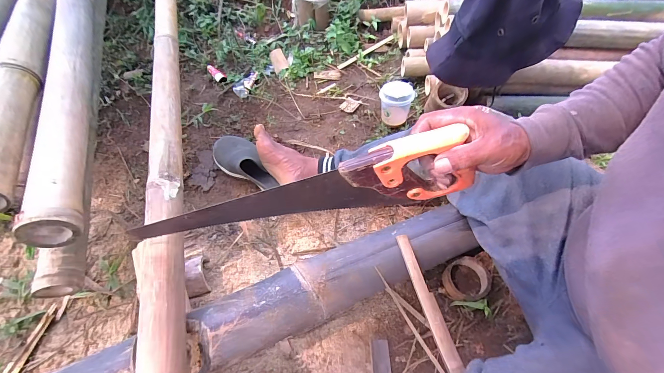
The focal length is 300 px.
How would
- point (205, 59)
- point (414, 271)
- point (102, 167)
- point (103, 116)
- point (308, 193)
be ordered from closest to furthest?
point (308, 193), point (414, 271), point (102, 167), point (103, 116), point (205, 59)

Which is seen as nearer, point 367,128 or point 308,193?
point 308,193

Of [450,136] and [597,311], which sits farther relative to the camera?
[450,136]

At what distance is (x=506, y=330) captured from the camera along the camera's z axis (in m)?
0.56

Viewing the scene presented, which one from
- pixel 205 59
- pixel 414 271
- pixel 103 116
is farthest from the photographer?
pixel 205 59

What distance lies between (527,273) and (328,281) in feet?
0.95

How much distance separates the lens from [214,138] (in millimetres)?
893

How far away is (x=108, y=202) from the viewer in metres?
0.79

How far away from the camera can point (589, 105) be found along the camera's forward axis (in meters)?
0.33

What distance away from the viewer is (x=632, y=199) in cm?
22.7

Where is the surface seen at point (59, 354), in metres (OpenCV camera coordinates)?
(-0.536, 0.332, 0.595)

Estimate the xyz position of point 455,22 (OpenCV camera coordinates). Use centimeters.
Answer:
(24.5, -32.7, 60.0)

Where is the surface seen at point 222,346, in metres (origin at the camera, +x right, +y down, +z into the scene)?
(-0.152, 0.223, 0.420)

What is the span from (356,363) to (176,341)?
1.021 ft

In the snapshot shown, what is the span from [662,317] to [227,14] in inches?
54.20

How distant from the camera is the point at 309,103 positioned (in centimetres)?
94.9

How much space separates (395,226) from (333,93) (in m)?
0.55

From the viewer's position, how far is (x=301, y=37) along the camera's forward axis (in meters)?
1.08

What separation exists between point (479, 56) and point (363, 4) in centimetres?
63.0

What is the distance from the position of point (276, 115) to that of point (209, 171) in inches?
10.27

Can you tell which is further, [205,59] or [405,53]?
[205,59]

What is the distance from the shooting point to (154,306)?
1.312 feet

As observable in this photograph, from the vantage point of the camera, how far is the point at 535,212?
17.50 inches
